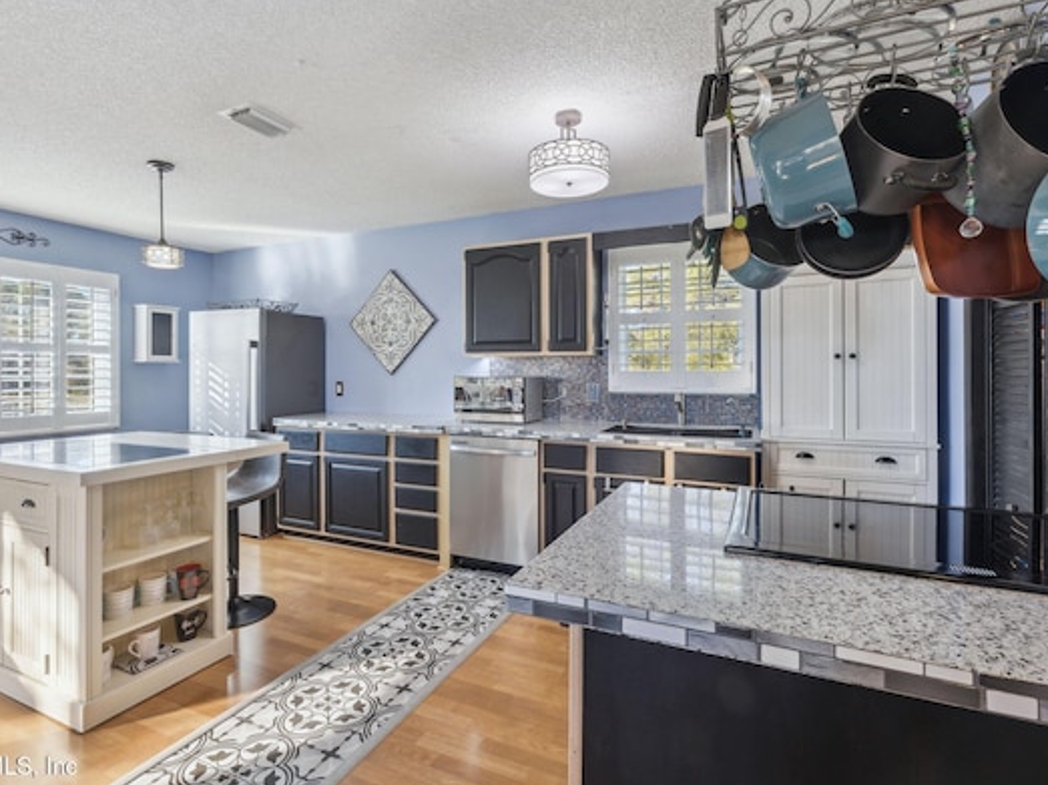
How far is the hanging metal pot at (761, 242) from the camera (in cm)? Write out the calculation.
Edge pixels: (724, 230), (784, 281)
Actual span ≈ 18.0 cm
Apparent span = sqrt((784 - 724)^2 + (281 - 230)^2) = 79 px
Focal length ≈ 580 px
Depth = focal length * actual span / apparent span = 580 * 18.0 / 79 = 132.2 cm
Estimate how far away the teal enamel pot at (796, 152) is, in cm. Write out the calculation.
Edge pixels: (788, 105), (821, 222)
Actual span ≈ 21.3 cm
Apparent span = sqrt((821 - 788)^2 + (222 - 105)^2) = 122 px
Depth = focal length * actual span / apparent span = 580 * 21.3 / 122 = 101.3 cm
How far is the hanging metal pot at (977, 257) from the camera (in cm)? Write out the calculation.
Edge pixels: (913, 249), (1027, 249)
Actual span ≈ 21.9 cm
Apparent span = 1027 - 913 = 114 px
Depth = focal length * actual span / apparent span = 580 * 21.9 / 114 = 111.4 cm
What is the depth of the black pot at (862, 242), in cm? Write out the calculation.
Edge pixels: (800, 254), (910, 232)
Actual span ≈ 22.9 cm
Apparent span = sqrt((910 - 800)^2 + (254 - 232)^2) = 112 px
Depth = focal length * actual span / apparent span = 580 * 22.9 / 112 = 118.6 cm
